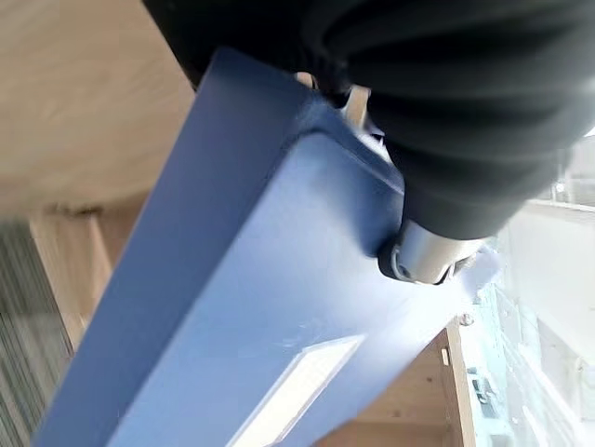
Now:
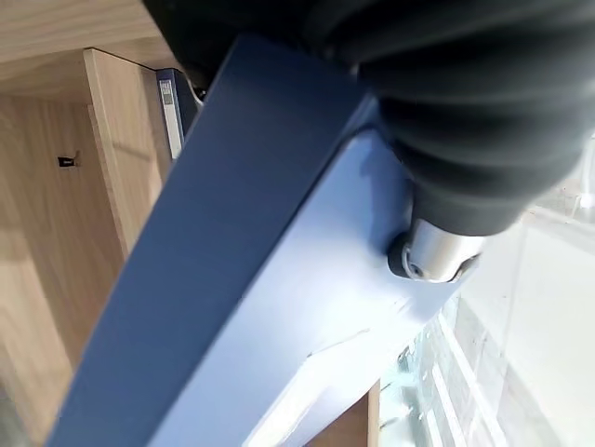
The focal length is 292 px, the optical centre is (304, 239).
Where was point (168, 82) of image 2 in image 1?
hidden
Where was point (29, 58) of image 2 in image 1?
[138, 193]
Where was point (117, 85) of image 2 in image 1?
hidden
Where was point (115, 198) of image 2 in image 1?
hidden
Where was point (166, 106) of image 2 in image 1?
hidden
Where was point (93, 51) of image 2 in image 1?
hidden
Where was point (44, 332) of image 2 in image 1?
hidden
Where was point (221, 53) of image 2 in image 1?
on the gripper
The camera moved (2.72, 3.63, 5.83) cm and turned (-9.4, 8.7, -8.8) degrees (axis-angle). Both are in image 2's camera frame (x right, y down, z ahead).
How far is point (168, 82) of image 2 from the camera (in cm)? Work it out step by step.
Same point in image 1: hidden, so can't triangulate
Depth ≈ 50.7 cm
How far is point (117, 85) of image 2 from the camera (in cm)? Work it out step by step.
Same point in image 1: hidden, so can't triangulate
Depth ≈ 43.4 cm
